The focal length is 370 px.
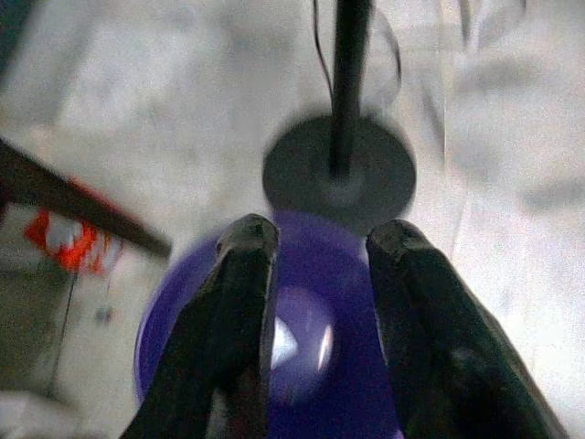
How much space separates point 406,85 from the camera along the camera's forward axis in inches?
30.35

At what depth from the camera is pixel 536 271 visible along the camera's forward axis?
64.7 cm

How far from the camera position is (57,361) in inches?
26.39

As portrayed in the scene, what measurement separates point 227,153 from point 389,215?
0.350m

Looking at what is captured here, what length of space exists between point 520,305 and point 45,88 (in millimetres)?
1072

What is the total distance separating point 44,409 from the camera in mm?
571

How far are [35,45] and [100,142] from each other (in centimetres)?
31.4

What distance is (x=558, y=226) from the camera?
665mm

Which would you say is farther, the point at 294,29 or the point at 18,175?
the point at 294,29

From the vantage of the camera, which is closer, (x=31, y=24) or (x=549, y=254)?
(x=549, y=254)

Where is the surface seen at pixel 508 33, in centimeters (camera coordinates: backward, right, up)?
(-78.8, 45.7, 38.6)

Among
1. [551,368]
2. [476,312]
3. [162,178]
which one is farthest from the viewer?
[162,178]

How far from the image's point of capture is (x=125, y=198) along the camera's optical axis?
2.495 ft

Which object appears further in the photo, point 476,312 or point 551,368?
point 551,368

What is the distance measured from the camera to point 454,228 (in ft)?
2.228

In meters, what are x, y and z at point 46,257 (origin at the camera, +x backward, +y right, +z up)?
(-0.707, -0.463, -0.077)

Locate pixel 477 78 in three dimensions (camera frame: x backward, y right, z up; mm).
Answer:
(-763, 380, 283)

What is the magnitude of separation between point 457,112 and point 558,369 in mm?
484

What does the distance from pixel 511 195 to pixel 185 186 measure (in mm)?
625

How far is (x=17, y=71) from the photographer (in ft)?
2.850

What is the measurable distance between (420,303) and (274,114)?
2.500 feet

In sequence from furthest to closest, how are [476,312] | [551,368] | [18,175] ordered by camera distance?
[551,368] → [18,175] → [476,312]

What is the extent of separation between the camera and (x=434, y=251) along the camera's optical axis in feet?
0.260
